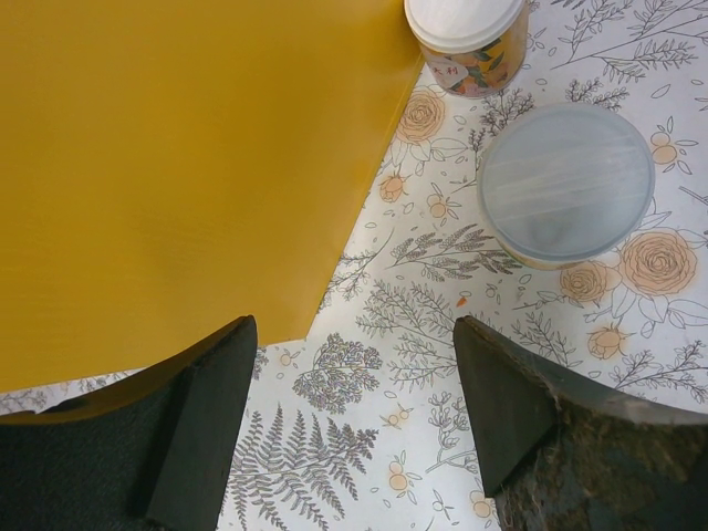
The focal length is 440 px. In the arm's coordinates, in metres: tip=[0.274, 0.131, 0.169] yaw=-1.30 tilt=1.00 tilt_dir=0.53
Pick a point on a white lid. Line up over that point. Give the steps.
White lid: at (450, 27)
Spot straight below the gripper: (445, 315)
Gap right in the picture ≈ 0.021 m
Gap up in the picture ≈ 0.158 m
Picture right, in the arm's axes = (cos(yaw), sin(yaw)) = (cos(-1.30), sin(-1.30)) = (0.267, -0.964)
Picture up, in the arm's axes = (-sin(yaw), cos(yaw)) = (0.964, 0.267)
Move = gap right × picture right + gap up × picture up = 0.021 × (0.267, -0.964) + 0.158 × (0.964, 0.267) = (0.158, 0.022) m
Target = tip + move = (0.274, 0.131) + (0.158, 0.022) = (0.432, 0.153) m
Distance to move = √(0.158² + 0.022²) = 0.160 m
Lined up to begin with (within 0.02 m)? 0.160 ≥ 0.02, so no
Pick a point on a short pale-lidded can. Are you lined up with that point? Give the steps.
Short pale-lidded can: at (472, 39)
Spot straight below the gripper: (445, 315)
Gap right in the picture ≈ 0.032 m
Gap up in the picture ≈ 0.150 m
Picture right, in the arm's axes = (cos(yaw), sin(yaw)) = (cos(-1.30), sin(-1.30)) = (0.267, -0.964)
Picture up, in the arm's axes = (-sin(yaw), cos(yaw)) = (0.964, 0.267)
Move = gap right × picture right + gap up × picture up = 0.032 × (0.267, -0.964) + 0.150 × (0.964, 0.267) = (0.153, 0.009) m
Target = tip + move = (0.274, 0.131) + (0.153, 0.009) = (0.427, 0.140) m
Distance to move = √(0.153² + 0.009²) = 0.153 m
Lined up (within 0.02 m)? 0.153 ≥ 0.02, so no
